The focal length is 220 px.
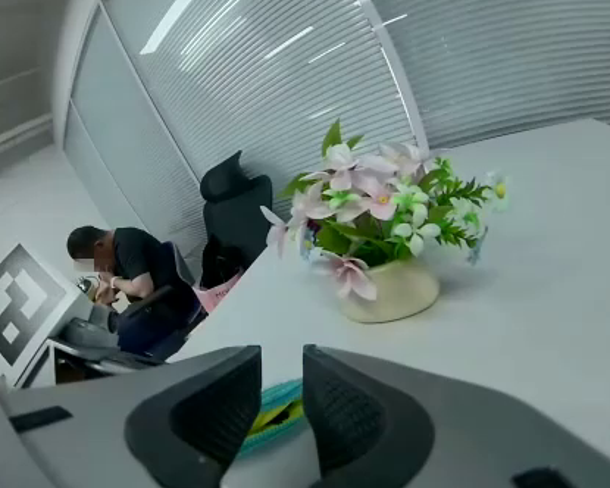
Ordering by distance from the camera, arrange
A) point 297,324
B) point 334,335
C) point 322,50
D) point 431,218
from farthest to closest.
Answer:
point 322,50 → point 297,324 → point 334,335 → point 431,218

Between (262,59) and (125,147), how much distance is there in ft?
4.165

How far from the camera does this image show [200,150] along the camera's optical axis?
3.339 ft

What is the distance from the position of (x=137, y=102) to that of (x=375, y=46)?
129.3 cm

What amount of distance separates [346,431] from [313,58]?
2.916ft

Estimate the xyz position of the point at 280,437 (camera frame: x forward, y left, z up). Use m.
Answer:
(0.174, 0.019, -0.185)

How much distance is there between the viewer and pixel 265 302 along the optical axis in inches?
15.16

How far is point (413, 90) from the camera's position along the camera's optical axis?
0.582 meters

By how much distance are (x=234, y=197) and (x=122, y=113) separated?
109.9cm

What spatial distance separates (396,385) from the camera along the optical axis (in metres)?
0.069

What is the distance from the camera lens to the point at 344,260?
0.690 feet

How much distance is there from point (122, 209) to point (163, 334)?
1.630m

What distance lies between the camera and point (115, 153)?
4.319 feet

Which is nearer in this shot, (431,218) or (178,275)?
(431,218)

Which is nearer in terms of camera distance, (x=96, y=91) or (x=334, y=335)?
(x=334, y=335)

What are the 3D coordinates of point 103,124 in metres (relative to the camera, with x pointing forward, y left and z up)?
(1.178, 1.531, 0.931)

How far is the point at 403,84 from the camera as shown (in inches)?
22.30

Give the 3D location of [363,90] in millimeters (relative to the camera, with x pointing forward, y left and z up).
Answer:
(636, -202, 499)

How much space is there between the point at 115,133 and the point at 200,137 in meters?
0.930

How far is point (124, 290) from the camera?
0.883m

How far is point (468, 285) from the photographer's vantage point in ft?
0.769

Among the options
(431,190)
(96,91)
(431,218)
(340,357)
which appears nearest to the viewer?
(340,357)

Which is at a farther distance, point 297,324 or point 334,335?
point 297,324
